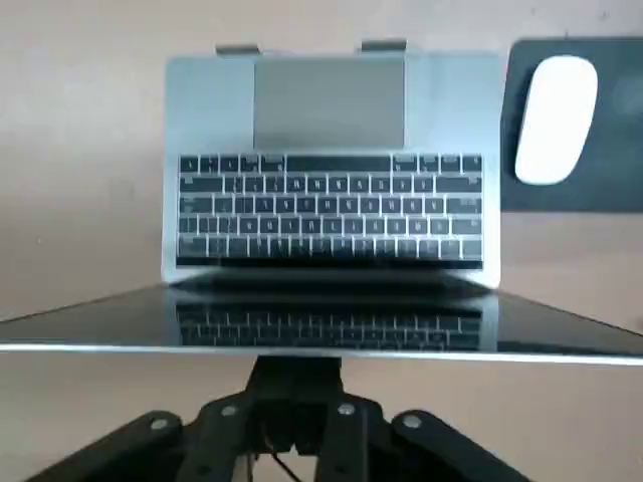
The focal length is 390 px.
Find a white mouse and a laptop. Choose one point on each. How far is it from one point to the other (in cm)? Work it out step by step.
White mouse: at (561, 99), depth ≈ 34.5 cm
Laptop: at (325, 168), depth ≈ 35.0 cm
Offset in the image plane ≈ 22.0 cm
Depth offset = 35.0 - 34.5 = 0.5 cm
Straight-line distance = √(offset in the image plane² + depth offset²) = √(22.0² + 0.5²) = 22.0 cm
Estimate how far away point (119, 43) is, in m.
0.385
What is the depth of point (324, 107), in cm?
34.9
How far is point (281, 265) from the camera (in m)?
0.355
